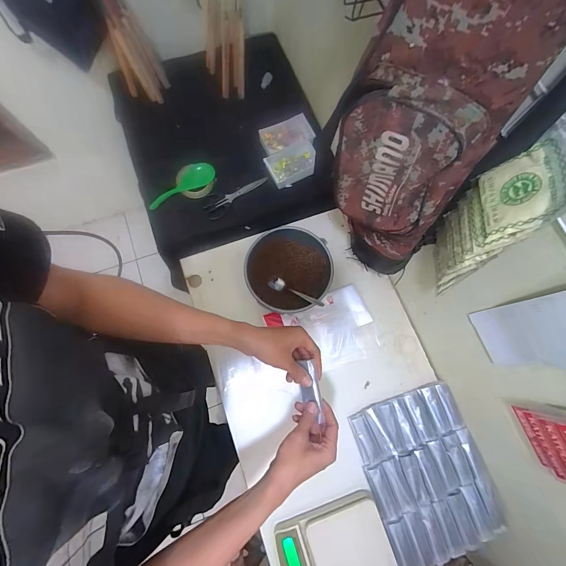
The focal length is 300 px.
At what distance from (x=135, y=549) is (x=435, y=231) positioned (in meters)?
0.617

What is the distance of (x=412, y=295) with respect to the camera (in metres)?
0.674

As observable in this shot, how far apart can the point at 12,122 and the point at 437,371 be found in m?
1.449

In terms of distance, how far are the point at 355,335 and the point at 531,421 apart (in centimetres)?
34.7

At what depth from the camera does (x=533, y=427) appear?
1.510 ft

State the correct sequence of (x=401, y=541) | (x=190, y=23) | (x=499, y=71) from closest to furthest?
(x=499, y=71) → (x=401, y=541) → (x=190, y=23)

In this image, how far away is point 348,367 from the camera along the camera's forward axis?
0.704 m

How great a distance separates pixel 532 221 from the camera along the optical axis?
1.027ft

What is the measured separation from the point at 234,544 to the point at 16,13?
1.109 m

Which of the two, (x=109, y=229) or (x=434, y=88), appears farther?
(x=109, y=229)

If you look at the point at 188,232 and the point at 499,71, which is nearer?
the point at 499,71

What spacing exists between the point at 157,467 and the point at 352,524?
0.450 metres

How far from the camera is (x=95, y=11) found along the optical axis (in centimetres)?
68.6

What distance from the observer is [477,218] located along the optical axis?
37.3 centimetres

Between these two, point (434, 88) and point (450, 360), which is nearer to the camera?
point (434, 88)

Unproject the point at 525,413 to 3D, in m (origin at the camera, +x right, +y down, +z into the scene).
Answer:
(0.384, 0.206, 0.467)

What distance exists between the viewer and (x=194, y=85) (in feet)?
2.902

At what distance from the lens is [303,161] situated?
0.806m

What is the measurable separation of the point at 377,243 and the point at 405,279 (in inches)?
6.03

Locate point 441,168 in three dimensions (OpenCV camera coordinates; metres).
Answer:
(0.189, -0.135, 0.350)

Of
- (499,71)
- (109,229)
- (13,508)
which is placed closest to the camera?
(13,508)

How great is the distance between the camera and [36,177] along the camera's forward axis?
1.151 meters

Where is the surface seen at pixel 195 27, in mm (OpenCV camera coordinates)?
(-264, -772, 890)
